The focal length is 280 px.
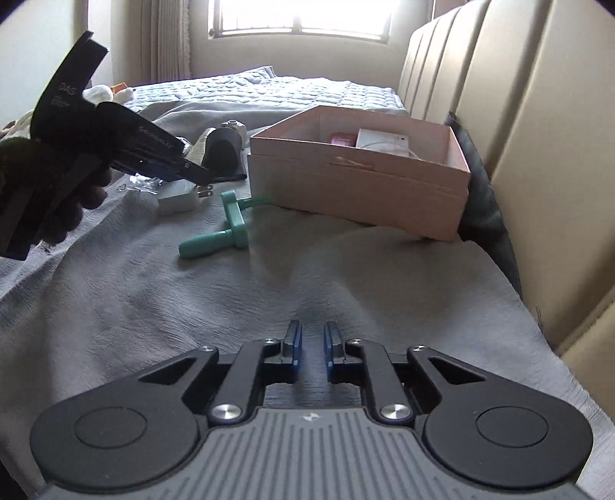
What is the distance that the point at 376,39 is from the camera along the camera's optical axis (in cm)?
158.5

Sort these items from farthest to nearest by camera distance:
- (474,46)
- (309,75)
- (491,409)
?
(309,75), (474,46), (491,409)

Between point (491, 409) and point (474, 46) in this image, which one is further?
point (474, 46)

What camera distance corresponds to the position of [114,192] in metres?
0.29

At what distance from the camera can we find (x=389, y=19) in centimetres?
145.0

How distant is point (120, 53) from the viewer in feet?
4.77

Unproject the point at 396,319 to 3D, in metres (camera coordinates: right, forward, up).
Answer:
(0.055, 0.179, -0.039)

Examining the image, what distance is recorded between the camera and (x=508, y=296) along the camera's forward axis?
0.16 m

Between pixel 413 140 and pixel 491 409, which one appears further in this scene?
pixel 413 140

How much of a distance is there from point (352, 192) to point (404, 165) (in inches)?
2.04

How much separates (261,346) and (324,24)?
2.33 meters

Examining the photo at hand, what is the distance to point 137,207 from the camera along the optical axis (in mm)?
258

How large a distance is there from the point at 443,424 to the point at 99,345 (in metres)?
0.19

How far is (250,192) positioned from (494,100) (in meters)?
0.29

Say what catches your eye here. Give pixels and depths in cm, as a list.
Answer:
- green handle (214, 243): 21.5 cm
- grey blanket (308, 269): 20.8 cm
- headboard (538, 115): 15.2 cm
- pink box (358, 185): 23.5 cm

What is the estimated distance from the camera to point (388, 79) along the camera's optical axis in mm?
1748

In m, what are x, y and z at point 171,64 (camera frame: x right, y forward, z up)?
(-1.152, 1.751, 1.594)

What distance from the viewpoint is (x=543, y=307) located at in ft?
0.43
